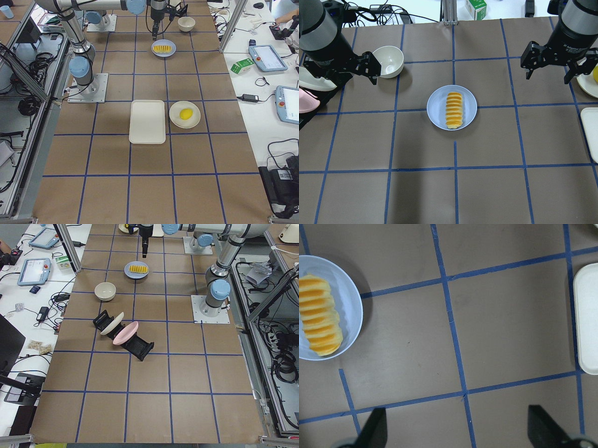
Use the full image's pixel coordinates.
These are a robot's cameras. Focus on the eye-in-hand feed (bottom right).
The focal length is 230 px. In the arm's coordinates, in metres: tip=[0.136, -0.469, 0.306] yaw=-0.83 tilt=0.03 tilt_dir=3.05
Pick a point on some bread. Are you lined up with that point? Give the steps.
Bread: pixel (318, 314)
Going straight down, the gripper lands at: (447, 336)
Gap right in the image ≈ -0.235 m
Gap up in the image ≈ 0.052 m
Image right, in the arm's axes = (cos(yaw), sin(yaw)) = (cos(-0.83), sin(-0.83)) = (0.675, -0.738)
Image up, in the arm's axes = (-sin(yaw), cos(yaw)) = (0.738, 0.675)
Move = gap right * image right + gap up * image up = -0.235 * (0.675, -0.738) + 0.052 * (0.738, 0.675) = (-0.120, 0.209) m
New position = tip + move = (0.136, -0.469) + (-0.120, 0.209) = (0.016, -0.260) m
Distance to move = sqrt((-0.120)^2 + 0.209^2) = 0.241 m
Lined up (within 0.02 m)? 0.241 >= 0.02, so no
